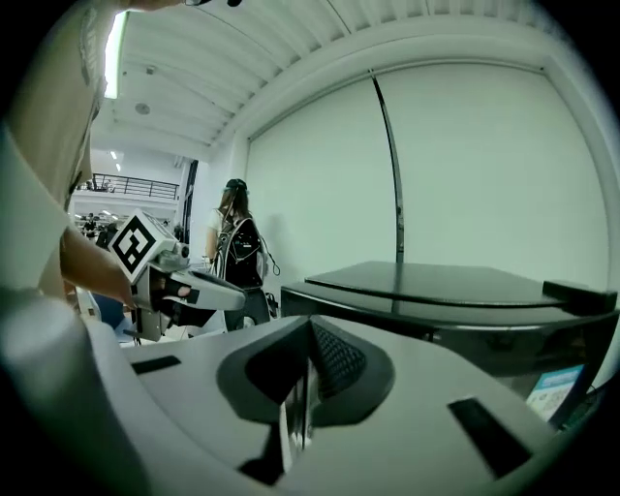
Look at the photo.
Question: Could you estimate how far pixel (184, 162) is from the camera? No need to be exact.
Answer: 485 centimeters

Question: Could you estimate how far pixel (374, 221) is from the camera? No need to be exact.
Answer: 85 centimeters

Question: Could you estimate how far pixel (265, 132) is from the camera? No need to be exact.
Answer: 154 centimeters

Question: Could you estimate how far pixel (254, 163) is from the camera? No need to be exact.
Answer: 164 centimeters

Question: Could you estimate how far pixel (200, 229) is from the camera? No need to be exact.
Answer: 232 centimeters

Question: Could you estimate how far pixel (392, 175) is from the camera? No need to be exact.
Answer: 78 centimeters

